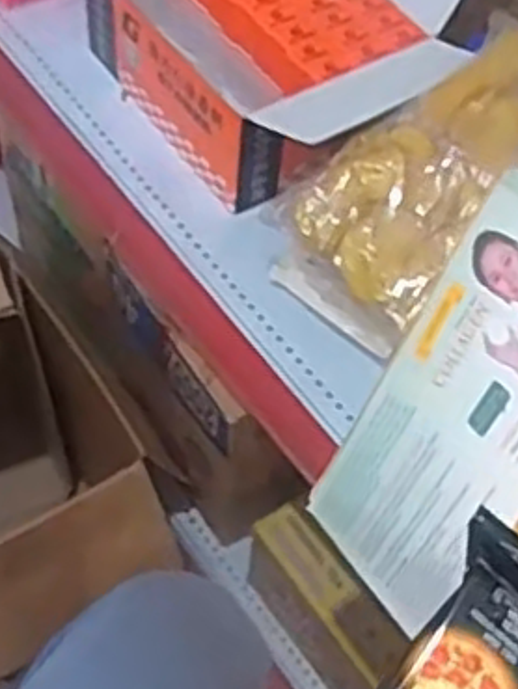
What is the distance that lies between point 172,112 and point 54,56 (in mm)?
153

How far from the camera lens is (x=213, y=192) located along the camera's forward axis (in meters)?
0.911

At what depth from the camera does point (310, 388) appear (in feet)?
2.695

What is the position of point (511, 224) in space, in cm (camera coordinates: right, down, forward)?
(12.2, -5.7, 51.6)

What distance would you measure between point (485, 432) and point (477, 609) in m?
0.220

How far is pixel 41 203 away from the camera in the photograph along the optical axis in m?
1.063

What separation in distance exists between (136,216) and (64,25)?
227 mm

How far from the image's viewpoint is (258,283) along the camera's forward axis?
0.863m

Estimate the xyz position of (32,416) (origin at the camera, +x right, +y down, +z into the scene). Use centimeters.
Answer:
(-25.4, 8.2, 123.0)

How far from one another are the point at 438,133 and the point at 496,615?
0.505 meters

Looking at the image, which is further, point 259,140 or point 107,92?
point 107,92

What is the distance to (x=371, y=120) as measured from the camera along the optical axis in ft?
2.658

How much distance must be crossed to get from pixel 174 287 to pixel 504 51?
321 millimetres

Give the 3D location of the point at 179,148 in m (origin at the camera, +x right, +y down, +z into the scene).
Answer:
(-0.067, -0.169, 0.946)

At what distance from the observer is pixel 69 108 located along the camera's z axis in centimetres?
97.4

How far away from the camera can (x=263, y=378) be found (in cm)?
84.9

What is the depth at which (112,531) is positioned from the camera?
90.9 cm

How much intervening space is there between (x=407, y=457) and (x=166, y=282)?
36.7 cm

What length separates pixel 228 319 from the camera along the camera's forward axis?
0.869m
